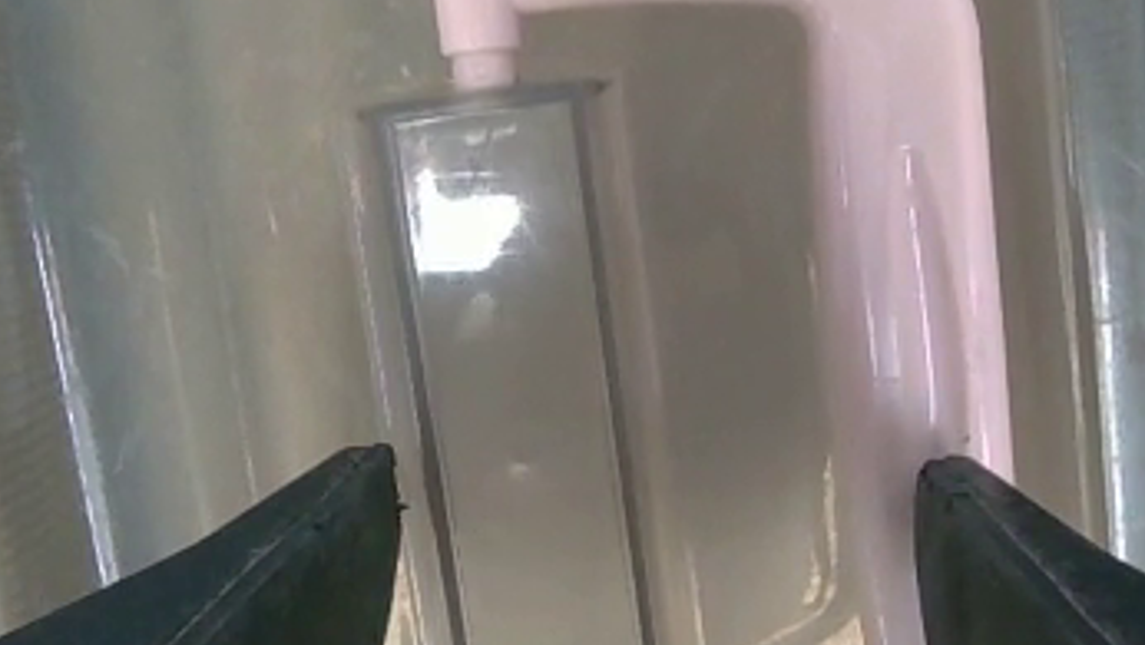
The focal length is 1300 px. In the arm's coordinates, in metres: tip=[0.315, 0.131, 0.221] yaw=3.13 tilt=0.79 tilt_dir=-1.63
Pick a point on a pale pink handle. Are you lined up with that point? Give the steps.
Pale pink handle: pixel (905, 180)
Where the gripper would land if lowered vertically: (651, 481)
Gap right in the picture ≈ 0.028 m
Gap up in the picture ≈ 0.034 m
Picture right, in the arm's axes = (cos(yaw), sin(yaw)) = (cos(3.13), sin(3.13)) = (-1.000, 0.012)
Picture up, in the arm's axes = (-sin(yaw), cos(yaw)) = (-0.012, -1.000)
Move = gap right · picture right + gap up · picture up = 0.028 · (-1.000, 0.012) + 0.034 · (-0.012, -1.000) = (-0.028, -0.034) m
Target = tip + move = (0.315, 0.131) + (-0.028, -0.034) = (0.287, 0.097) m
Length of the move = √((-0.028)² + (-0.034)²) = 0.044 m
Lined up (within 0.02 m)? 0.044 ≥ 0.02, so no
